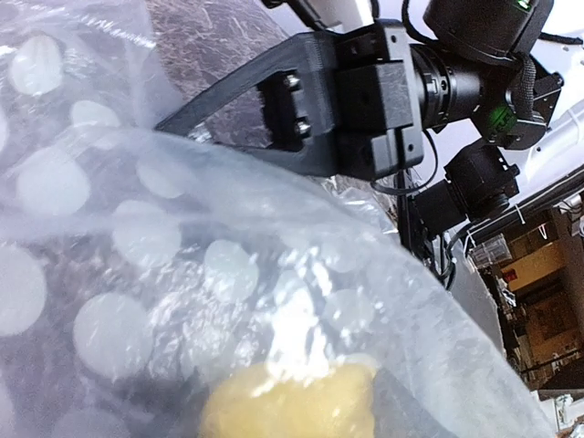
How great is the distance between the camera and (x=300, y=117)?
130 mm

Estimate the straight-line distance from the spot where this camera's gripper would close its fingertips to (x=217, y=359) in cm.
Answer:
3.1

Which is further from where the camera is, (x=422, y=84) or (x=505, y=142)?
(x=505, y=142)

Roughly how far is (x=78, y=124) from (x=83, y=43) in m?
0.067

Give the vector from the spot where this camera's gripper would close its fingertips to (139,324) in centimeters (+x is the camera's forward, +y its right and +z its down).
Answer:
(0.6, -5.4, -1.7)

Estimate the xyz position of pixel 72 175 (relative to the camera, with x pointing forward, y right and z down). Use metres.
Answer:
(0.104, -0.084, -0.018)

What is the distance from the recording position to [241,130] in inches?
8.20

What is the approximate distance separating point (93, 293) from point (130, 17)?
0.646 ft

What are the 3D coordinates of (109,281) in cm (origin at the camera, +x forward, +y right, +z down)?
(9.9, -6.3, 2.2)

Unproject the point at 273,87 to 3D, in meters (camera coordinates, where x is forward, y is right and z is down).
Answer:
(0.133, -0.005, -0.060)

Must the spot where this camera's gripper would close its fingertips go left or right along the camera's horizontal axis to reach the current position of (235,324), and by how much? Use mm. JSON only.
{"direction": "left", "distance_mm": 22}

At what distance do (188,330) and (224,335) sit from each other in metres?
0.015

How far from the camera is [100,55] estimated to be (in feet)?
0.469

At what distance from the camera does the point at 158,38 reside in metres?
0.190

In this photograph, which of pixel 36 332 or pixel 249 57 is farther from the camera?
pixel 249 57

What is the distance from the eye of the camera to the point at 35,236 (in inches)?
3.33

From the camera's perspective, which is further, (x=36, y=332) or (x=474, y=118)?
(x=474, y=118)

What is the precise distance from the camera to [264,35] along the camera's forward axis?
0.347 meters

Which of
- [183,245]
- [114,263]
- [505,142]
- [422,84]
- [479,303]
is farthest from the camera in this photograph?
[479,303]

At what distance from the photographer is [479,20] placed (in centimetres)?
11.6

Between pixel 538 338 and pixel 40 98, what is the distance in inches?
226.91

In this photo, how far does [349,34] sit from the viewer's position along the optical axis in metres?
0.120

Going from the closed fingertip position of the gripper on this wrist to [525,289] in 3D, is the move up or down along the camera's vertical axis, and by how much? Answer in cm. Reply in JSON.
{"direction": "down", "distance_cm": 116.0}

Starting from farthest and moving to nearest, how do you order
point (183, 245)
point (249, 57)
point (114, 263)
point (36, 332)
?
point (249, 57)
point (183, 245)
point (114, 263)
point (36, 332)

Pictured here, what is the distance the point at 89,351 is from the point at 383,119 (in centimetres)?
13.5

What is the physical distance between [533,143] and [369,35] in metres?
0.165

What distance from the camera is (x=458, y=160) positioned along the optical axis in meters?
0.342
